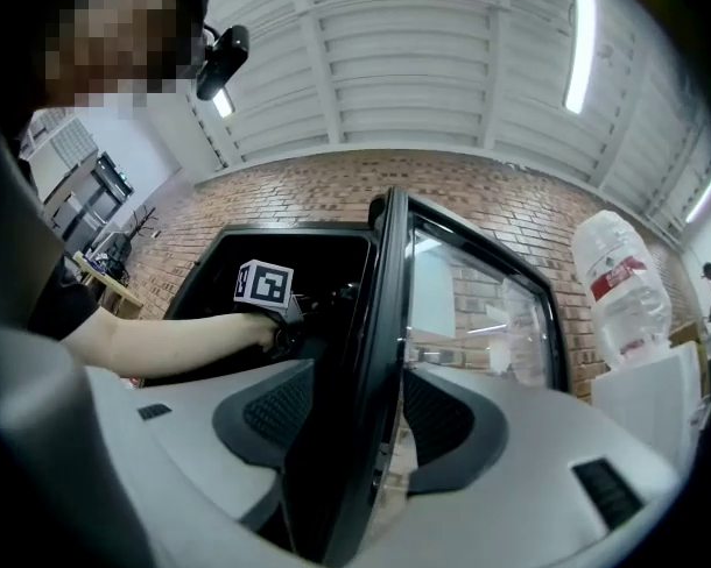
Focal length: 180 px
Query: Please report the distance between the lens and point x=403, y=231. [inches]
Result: 6 inches
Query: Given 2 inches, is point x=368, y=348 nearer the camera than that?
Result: no
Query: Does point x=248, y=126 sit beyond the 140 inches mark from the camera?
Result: no
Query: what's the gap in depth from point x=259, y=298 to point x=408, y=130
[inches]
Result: 43 inches
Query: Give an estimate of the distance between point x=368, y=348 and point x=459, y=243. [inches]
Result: 7 inches
